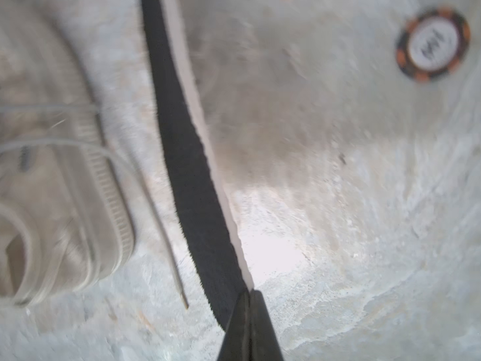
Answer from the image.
> Split the photo with one vertical cut so the poker chip near (433, 43) and the beige shoe near (36, 229) land in different parts: is the poker chip near (433, 43) in the right or left part?
right
> If the robot visits the poker chip near (433, 43) first and then the beige shoe near (36, 229), which way does it travel between them, left or right?
left
> If a loop walks image rows from top to bottom, which of the poker chip near (433, 43) or the beige shoe near (36, 229) does it hit first?
the poker chip
